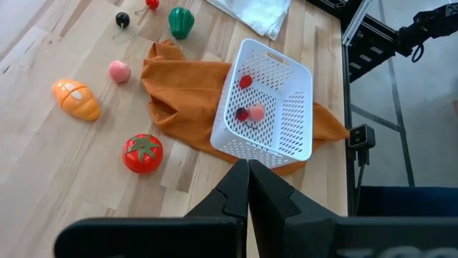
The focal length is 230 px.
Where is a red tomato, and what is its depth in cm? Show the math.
Pixel: (143, 152)
Edge pixels: (142, 133), (142, 173)
Apparent size = 173 - 133 = 40 px
True size ≈ 5.5 cm
Depth = focal length · true size / apparent size = 230 · 5.5 / 40 = 31.6 cm
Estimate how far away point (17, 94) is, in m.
0.318
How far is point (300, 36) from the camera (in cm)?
61.4
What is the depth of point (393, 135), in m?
2.071
